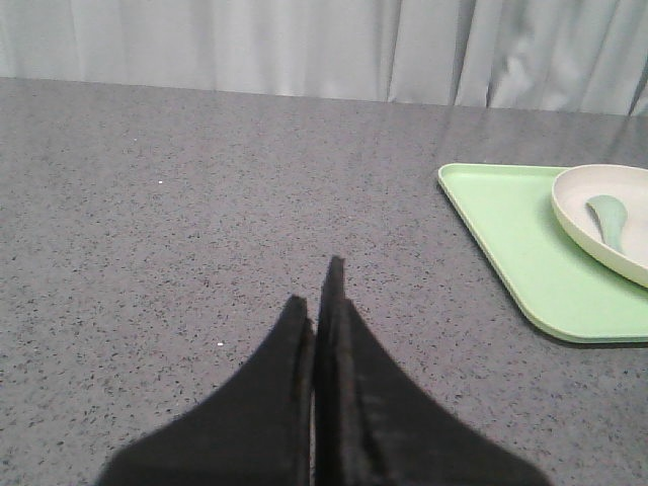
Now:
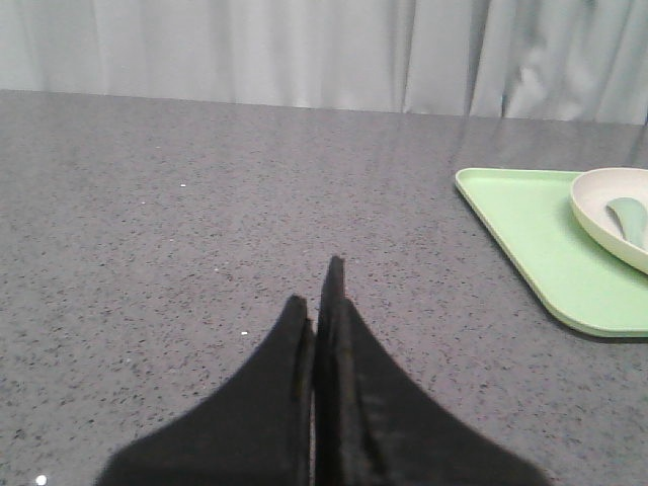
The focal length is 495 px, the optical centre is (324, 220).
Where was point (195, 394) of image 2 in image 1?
[168, 411]
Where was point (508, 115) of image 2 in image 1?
[493, 105]
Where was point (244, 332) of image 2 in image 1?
[220, 343]
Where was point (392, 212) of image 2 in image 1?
[373, 210]
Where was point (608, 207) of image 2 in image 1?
[587, 204]
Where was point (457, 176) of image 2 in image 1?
[439, 172]
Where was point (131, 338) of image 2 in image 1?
[103, 351]
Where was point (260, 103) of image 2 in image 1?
[242, 91]
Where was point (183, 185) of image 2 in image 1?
[161, 182]
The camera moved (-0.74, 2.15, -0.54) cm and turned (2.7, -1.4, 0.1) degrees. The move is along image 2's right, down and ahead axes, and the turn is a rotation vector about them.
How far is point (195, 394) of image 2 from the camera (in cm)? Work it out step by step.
Match in image 1: (168, 411)
Lens distortion: small
With the camera's turn undone = (168, 411) rotated by (-2.7, 1.4, -0.1) degrees = (179, 437)
Shift in y = 437 − 394 = 43 px
Pixels from centre = 437 − 220 = 217 px
Depth = (focal length × move down − pixels from centre × move ahead) / shift = (495 × 2.15 − 217 × (-0.54)) / 43 = (1064.25 − (-117.18)) / 43 = 1181.43 / 43 = 27.5 cm
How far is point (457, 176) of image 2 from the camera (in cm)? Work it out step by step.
Match in image 1: (439, 172)
Lens distortion: small
With the camera's turn undone = (439, 172) rotated by (-2.7, 1.4, -0.1) degrees = (451, 195)
Shift in y = 195 − 176 = 19 px
Pixels from centre = 195 − 220 = -25 px
Depth = (focal length × move down − pixels from centre × move ahead) / shift = (495 × 2.15 − (-25) × (-0.54)) / 19 = (1064.25 − 13.5) / 19 = 1050.75 / 19 = 55.3 cm
